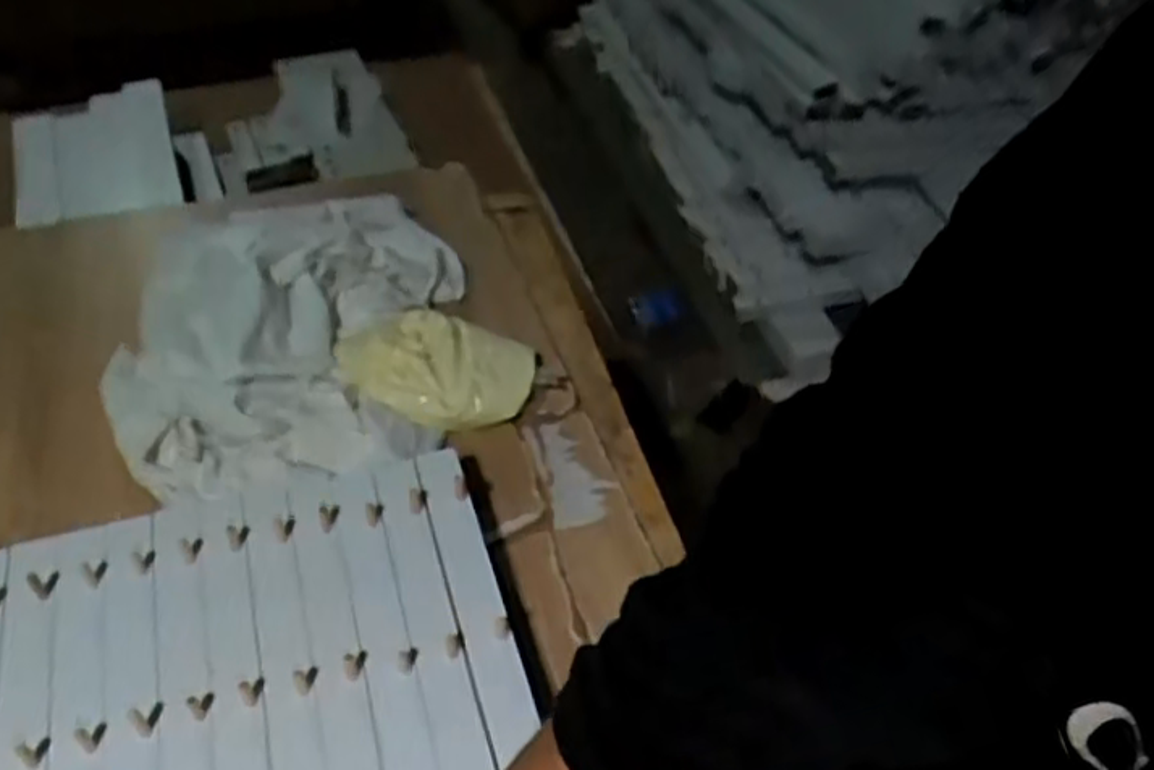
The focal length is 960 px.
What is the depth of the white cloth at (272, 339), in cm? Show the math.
Opposite edges: (142, 291), (465, 291)
Physical size ≈ 23.7 cm
Apparent size = 465 − 142 = 323 px
Distance from the camera = focal length × physical size ÷ apparent size = 960 × 23.7 ÷ 323 = 70.4 cm
